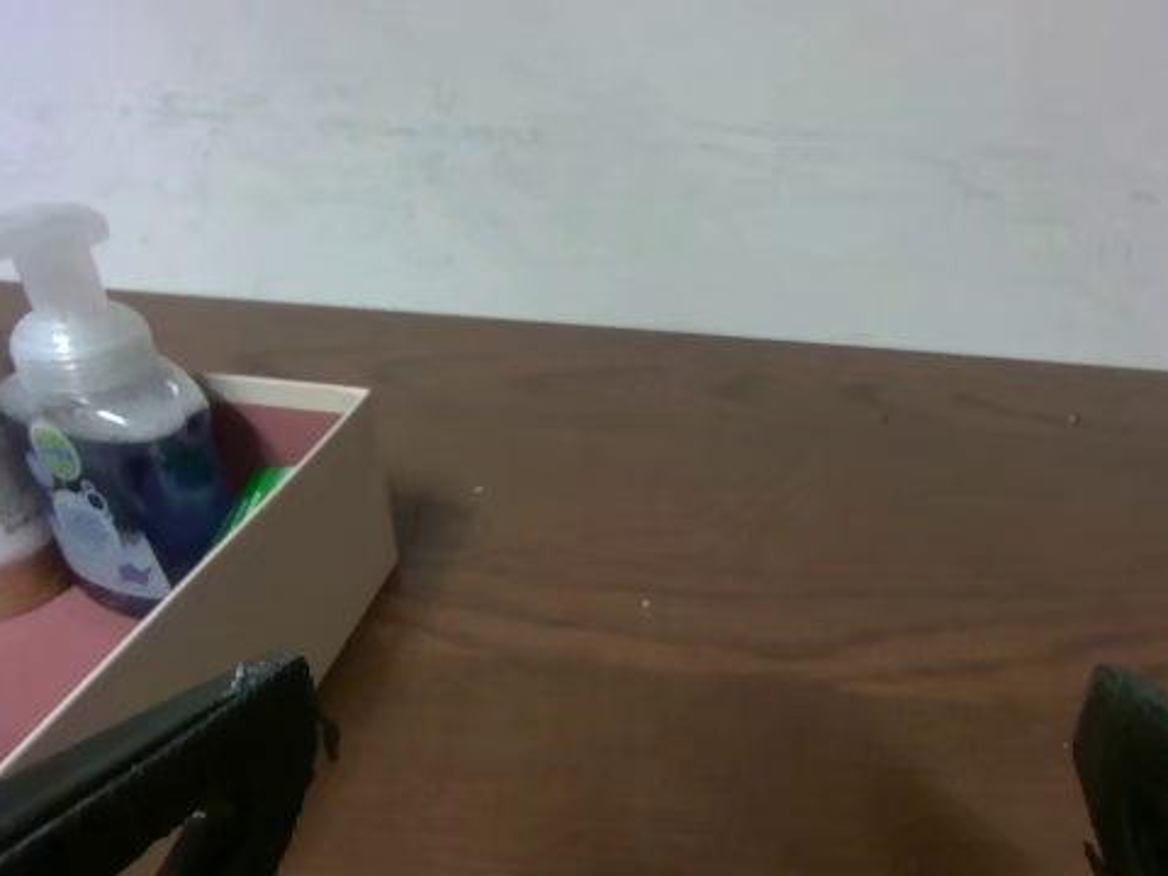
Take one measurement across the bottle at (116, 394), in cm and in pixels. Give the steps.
True span ≈ 6.1 cm
Endpoints: (12, 442), (174, 368)
Span in pixels = sqrt((174 - 12)^2 + (442 - 368)^2) = 178 px
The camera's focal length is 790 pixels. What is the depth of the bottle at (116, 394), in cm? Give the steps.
Depth = focal length * true span / span in pixels = 790 * 6.1 / 178 = 27.1 cm
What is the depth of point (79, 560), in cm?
31.0
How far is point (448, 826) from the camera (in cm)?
25.9
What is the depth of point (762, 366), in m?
0.579
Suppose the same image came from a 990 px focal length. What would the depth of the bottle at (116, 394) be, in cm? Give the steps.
Depth = focal length * true span / span in pixels = 990 * 6.1 / 178 = 33.9 cm
